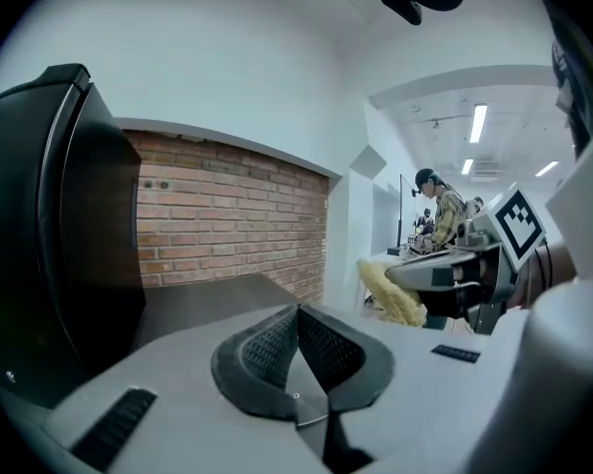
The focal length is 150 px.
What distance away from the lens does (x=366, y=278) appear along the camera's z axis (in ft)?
0.561

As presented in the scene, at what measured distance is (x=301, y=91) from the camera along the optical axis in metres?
0.727

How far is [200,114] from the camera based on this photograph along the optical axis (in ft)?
1.418

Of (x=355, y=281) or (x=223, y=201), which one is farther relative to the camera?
(x=355, y=281)

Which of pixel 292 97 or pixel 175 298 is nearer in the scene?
pixel 175 298

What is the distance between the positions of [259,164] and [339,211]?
2.214 feet

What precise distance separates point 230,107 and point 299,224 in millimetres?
779

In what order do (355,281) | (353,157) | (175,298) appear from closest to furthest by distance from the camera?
(175,298), (353,157), (355,281)

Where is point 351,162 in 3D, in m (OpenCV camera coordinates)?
(0.409, -0.549, 0.995)

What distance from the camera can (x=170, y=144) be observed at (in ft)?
1.591

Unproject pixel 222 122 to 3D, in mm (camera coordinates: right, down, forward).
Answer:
(-315, -481, 496)

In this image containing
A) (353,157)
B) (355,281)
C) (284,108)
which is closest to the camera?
(284,108)

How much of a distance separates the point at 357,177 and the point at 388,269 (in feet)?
3.789

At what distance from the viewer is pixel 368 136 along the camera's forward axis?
2.926 ft

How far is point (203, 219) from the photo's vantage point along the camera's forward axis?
25.12 inches

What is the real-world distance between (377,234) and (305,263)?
0.941m

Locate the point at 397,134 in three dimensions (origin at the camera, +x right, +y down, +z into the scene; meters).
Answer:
(1.897, -1.894, 2.131)

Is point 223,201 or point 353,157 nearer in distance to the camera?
point 223,201

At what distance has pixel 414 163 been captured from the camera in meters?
2.899

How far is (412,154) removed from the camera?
9.182 feet

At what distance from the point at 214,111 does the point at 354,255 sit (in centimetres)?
126.3

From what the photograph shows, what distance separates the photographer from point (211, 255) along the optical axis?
26.69 inches

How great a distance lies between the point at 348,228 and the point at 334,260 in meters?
0.283
